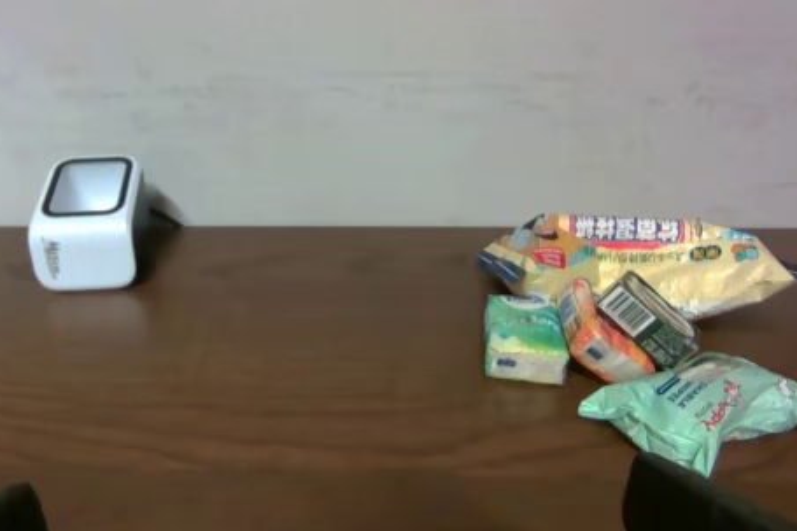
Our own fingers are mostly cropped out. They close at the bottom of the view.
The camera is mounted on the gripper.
camera to the yellow snack bag near (703, 263) distance pls
Report lengths in mm. Don't use digits. four hundred six millimetres
With 500 millimetres more along my pointing direction, would I still be short of the white barcode scanner near (88, 221)? Reply YES or NO. NO
So is the orange pack near (606, 351) left of the fingers, or right of them? right
